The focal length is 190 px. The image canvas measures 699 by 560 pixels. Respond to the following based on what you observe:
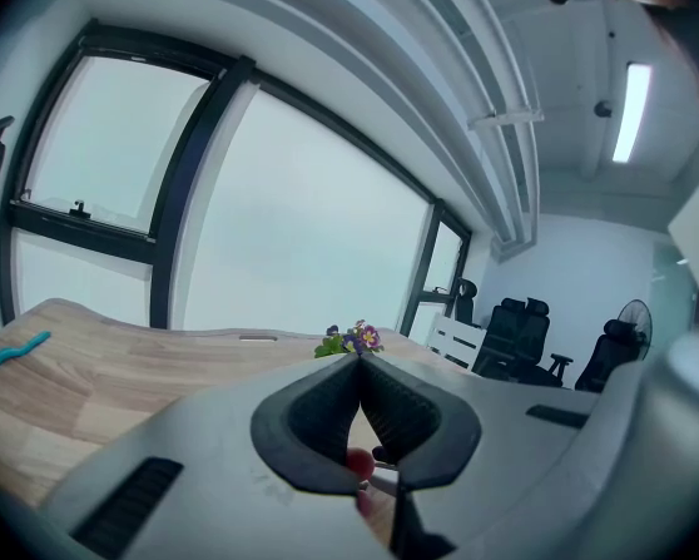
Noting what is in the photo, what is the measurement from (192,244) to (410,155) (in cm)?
129.1

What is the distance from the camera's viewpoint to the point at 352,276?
4.038ft

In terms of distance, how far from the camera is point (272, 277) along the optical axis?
3.057 feet

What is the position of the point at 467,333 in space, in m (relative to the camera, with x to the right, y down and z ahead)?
(0.752, 0.357, 1.077)

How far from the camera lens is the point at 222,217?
0.723 metres

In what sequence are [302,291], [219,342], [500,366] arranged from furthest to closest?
[500,366] > [302,291] > [219,342]

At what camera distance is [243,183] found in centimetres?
73.1

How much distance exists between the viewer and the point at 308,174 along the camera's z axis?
34.99 inches

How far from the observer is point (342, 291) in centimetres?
121.3

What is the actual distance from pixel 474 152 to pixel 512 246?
2.163 meters

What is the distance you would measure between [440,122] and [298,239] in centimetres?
112.5

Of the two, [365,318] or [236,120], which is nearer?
[236,120]

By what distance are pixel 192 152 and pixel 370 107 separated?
800 millimetres

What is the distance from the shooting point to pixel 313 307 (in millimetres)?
1119

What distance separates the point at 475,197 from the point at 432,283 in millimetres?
935

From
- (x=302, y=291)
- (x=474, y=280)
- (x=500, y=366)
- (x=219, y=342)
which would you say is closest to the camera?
(x=219, y=342)

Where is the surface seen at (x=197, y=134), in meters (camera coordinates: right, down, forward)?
(-0.582, -0.534, 0.477)

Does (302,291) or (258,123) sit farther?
(302,291)

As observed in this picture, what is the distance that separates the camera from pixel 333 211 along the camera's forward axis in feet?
3.379

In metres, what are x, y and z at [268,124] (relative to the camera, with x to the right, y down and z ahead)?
(-0.396, -0.740, 0.697)

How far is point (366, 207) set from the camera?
1.152 metres

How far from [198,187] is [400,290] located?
1.503m

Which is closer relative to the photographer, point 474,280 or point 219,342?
point 219,342
